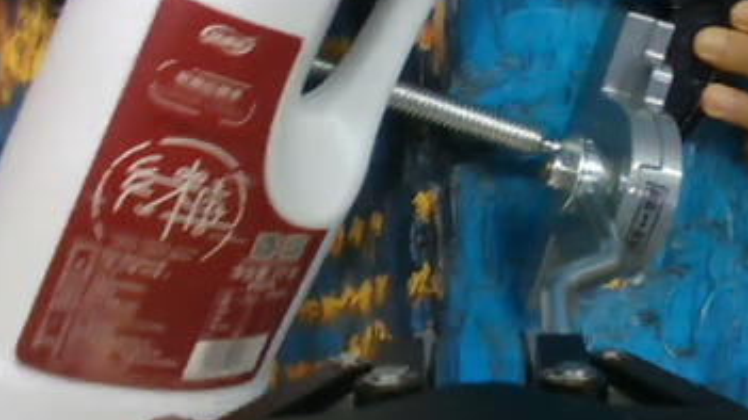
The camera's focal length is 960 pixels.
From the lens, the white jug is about 0.307 metres away.
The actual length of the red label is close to 0.134 metres.
